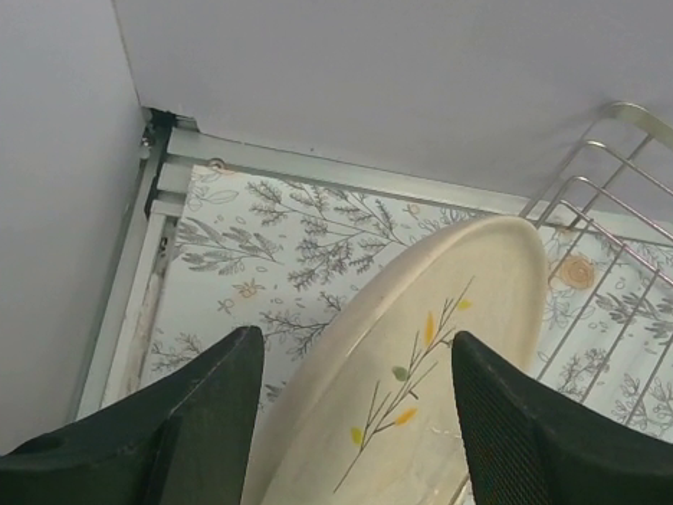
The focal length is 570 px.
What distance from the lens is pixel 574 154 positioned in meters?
0.380

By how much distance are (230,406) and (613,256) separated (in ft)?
1.226

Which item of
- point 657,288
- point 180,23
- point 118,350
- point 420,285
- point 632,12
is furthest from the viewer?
point 657,288

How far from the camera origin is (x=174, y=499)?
82 mm

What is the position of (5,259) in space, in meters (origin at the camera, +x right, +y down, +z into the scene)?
(-0.136, 0.003, 0.235)

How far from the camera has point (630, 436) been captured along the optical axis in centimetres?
7.7

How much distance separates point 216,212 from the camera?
14.81 inches

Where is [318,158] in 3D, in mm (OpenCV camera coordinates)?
(-13, -68, 415)

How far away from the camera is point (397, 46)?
0.323m

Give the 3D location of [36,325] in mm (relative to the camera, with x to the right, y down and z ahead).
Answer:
(-146, 36, 277)

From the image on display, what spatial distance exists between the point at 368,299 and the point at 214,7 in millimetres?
223

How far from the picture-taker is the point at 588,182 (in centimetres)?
39.7

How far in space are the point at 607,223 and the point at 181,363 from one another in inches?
12.61

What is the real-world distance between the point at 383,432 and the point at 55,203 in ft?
0.640

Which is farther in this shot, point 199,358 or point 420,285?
point 420,285

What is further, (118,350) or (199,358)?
(118,350)

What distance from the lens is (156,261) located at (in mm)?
373

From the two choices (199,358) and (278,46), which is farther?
(278,46)

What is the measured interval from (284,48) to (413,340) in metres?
0.215

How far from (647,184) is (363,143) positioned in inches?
8.17

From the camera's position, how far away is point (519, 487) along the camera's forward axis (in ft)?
0.269

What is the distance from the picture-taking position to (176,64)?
35.5 centimetres

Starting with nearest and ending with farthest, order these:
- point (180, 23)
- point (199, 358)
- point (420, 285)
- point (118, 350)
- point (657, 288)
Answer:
1. point (199, 358)
2. point (420, 285)
3. point (180, 23)
4. point (118, 350)
5. point (657, 288)
